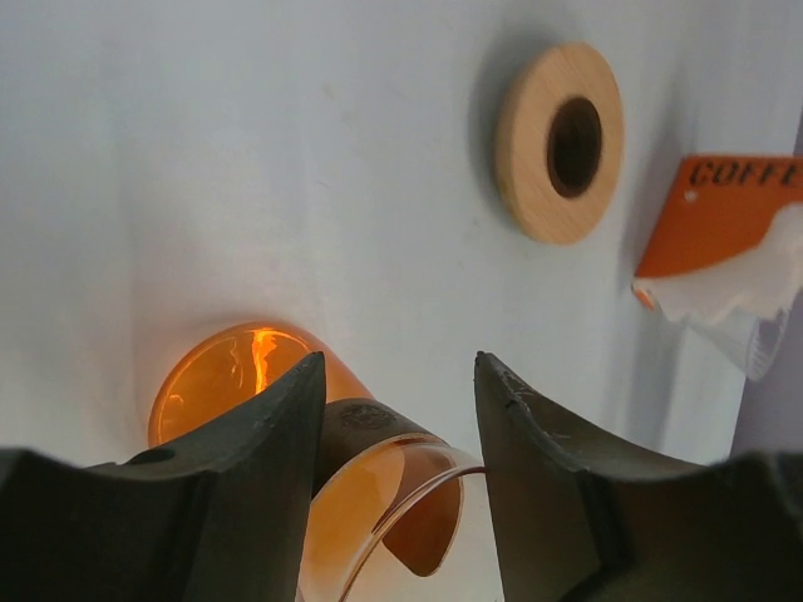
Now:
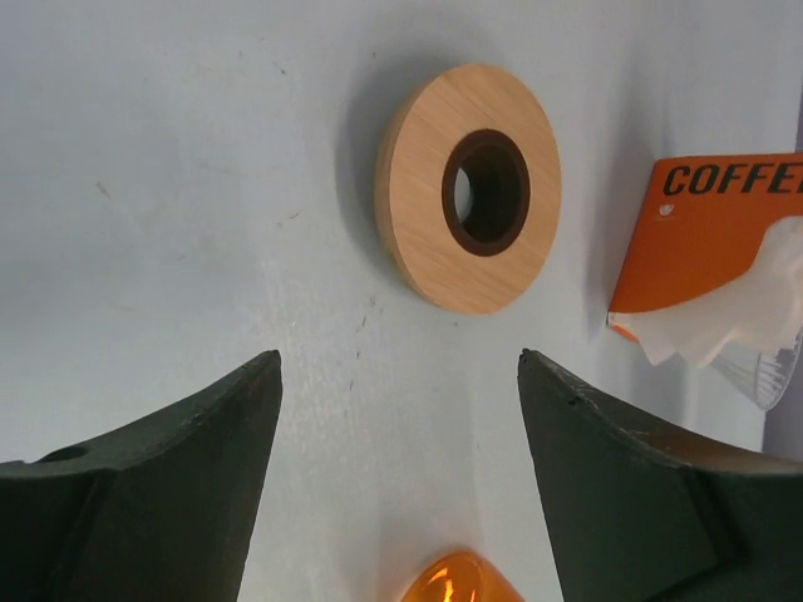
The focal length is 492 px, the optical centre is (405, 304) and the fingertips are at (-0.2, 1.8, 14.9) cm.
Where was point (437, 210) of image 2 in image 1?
[541, 152]
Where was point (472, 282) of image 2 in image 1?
[555, 217]
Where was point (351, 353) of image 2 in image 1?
[456, 261]
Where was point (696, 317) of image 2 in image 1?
[711, 281]
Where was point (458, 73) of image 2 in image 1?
[568, 47]
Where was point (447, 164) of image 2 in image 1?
[553, 118]
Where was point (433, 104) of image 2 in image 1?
[549, 68]
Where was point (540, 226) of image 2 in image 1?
[604, 182]
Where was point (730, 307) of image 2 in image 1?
[740, 274]
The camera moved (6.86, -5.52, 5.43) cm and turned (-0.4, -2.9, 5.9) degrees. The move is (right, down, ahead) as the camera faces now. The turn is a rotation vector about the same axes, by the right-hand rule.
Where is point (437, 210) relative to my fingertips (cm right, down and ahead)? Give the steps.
Match in image 1: (541, 152)
Lens distortion: small
Corrected for the turn = (541, 152) rotated by (0.4, 2.9, -5.9) degrees = (552, 131)
Disparity in x = 552 − 437 = 115 px
Pixels from centre = 552 − 405 = 147 px
Depth = (focal length × move right − pixels from centre × move ahead) / disparity = (492 × 6.86 − 147 × 5.43) / 115 = (3375.12 − 798.21) / 115 = 2576.91 / 115 = 22.4 cm
Right of the camera = (x − centre x) × depth / focal length = (437 − 405) × 22.4 / 492 = 1.5 cm
Down from the camera = (y − centre y) × depth / focal length = (210 − 304) × 22.4 / 492 = -4.3 cm
From the fingertips = (right, down, depth) − fingertips = (1.5, -4.3, 22.4) − (-0.2, 1.8, 14.9) = (1.7, -6.1, 7.5) cm
Between the fingers? no
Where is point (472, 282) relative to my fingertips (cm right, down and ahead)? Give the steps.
Match in image 1: (555, 217)
Lens distortion: small
Corrected for the turn = (555, 217) rotated by (0.4, 2.9, -5.9) degrees = (573, 195)
Disparity in x = 573 − 472 = 101 px
Pixels from centre = 573 − 405 = 168 px
Depth = (focal length × move right − pixels from centre × move ahead) / disparity = (492 × 6.86 − 168 × 5.43) / 101 = (3375.12 − 912.24) / 101 = 2462.88 / 101 = 24.4 cm
Right of the camera = (x − centre x) × depth / focal length = (472 − 405) × 24.4 / 492 = 3.3 cm
Down from the camera = (y − centre y) × depth / focal length = (282 − 304) × 24.4 / 492 = -1.1 cm
From the fingertips = (right, down, depth) − fingertips = (3.3, -1.1, 24.4) − (-0.2, 1.8, 14.9) = (3.5, -2.9, 9.5) cm
Between the fingers? no
